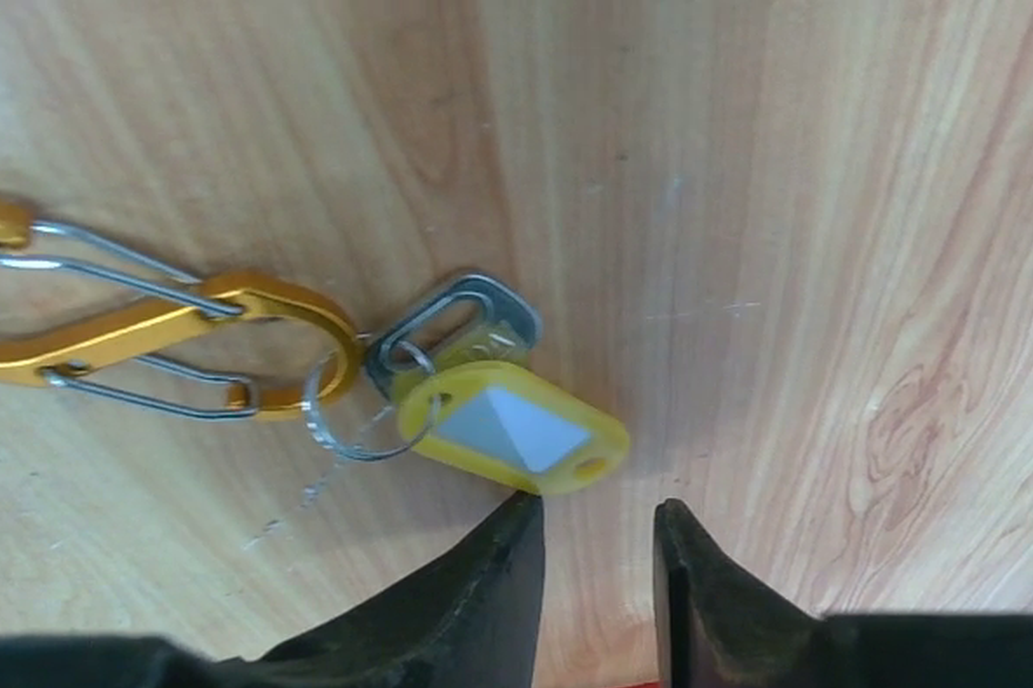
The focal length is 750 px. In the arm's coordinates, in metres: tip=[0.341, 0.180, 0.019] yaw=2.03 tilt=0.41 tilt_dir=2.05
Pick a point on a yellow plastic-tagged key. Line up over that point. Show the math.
Yellow plastic-tagged key: at (521, 434)
Going straight down, the gripper lands at: (585, 484)
Gap right in the image ≈ -0.011 m
Gap up in the image ≈ 0.027 m
Image right, in the arm's axes = (cos(yaw), sin(yaw)) = (cos(2.03), sin(2.03)) = (-0.443, 0.896)
Image up, in the arm's axes = (-sin(yaw), cos(yaw)) = (-0.896, -0.443)
Move = gap right × image right + gap up × image up = -0.011 × (-0.443, 0.896) + 0.027 × (-0.896, -0.443) = (-0.019, -0.022) m
Target = tip + move = (0.341, 0.180) + (-0.019, -0.022) = (0.322, 0.158) m
Distance to move = √((-0.019)² + (-0.022)²) = 0.029 m
Lined up already (within 0.02 m)? 0.029 ≥ 0.02, so no
